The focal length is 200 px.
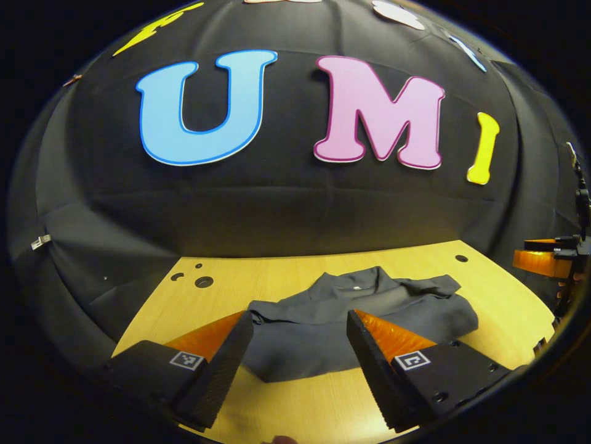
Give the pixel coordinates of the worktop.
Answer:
(491,296)

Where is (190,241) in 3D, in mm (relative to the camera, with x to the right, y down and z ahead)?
(-320, 65, 537)

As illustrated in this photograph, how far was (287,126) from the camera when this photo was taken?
1.207 feet

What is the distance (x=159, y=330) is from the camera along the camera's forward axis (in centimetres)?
27.9

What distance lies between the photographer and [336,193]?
464 mm

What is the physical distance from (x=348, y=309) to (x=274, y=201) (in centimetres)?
32.8

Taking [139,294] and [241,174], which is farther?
[139,294]

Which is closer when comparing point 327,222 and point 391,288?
point 391,288

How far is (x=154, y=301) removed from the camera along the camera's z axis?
0.37 m

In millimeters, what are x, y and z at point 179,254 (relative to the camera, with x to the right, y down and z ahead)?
(-390, 121, 571)

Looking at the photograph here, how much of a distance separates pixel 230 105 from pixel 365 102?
290 millimetres

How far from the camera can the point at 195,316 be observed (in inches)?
13.61

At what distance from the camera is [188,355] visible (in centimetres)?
6.7

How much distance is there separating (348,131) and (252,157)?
216 millimetres

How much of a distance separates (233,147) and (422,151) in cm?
44.3

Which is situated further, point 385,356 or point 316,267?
point 316,267

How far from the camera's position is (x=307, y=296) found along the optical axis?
1.393 ft

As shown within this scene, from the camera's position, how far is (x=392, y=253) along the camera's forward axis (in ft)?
1.93
